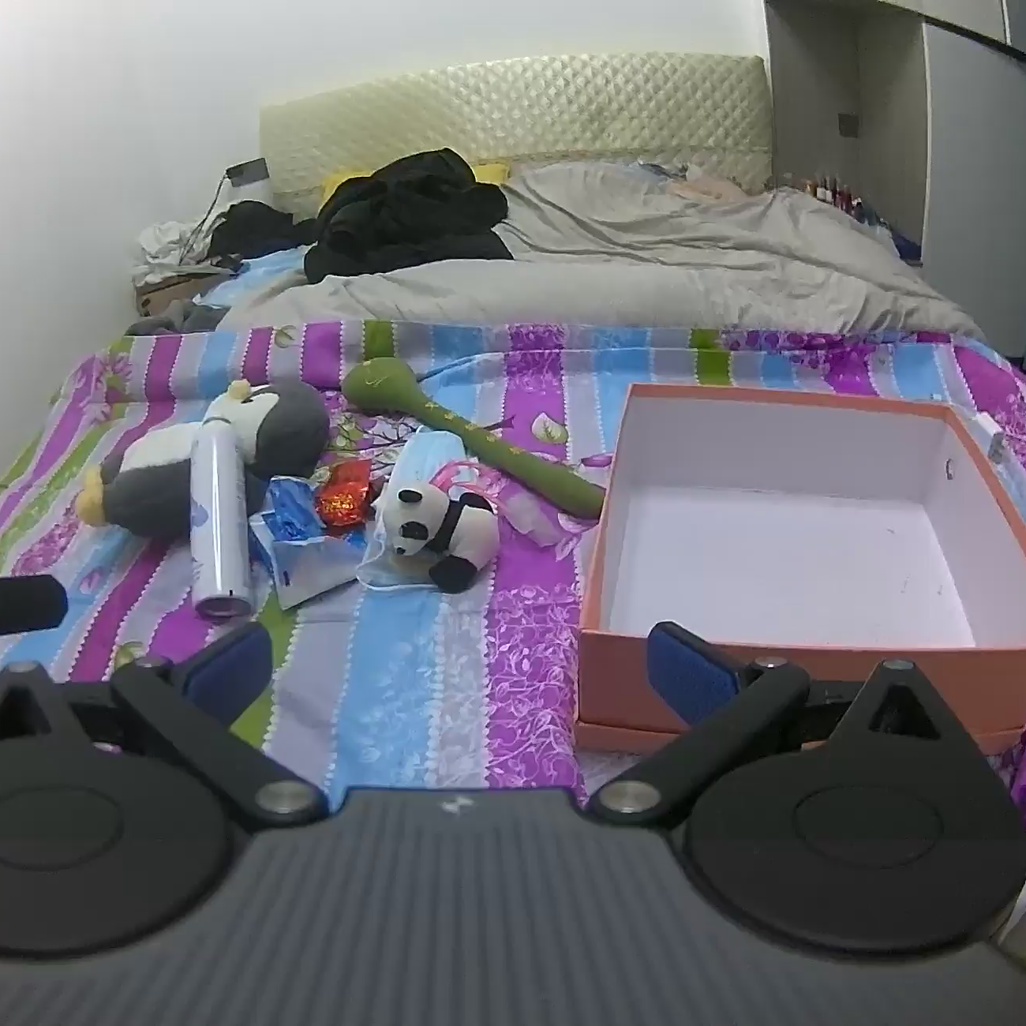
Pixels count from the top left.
Operator: Suppose a radar at the camera lens pinged once. Would the echo off the small panda plush @ x=421, y=518 arrive after the echo off the long green soft toy?
A. no
B. yes
Robot: A
Operator: Is pulling the grey penguin plush @ x=141, y=486 to the right in the photo a way to move it away from the long green soft toy?
A. no
B. yes
Robot: A
Operator: Which side of the long green soft toy, left or right, should a spoon go if it must sit between the long green soft toy and the grey penguin plush @ x=141, y=486 in the picture?
A. left
B. right
Robot: A
Operator: Which side of the image centre is crowded by the orange box @ x=838, y=536, right or left?
A. right
B. left
Robot: A
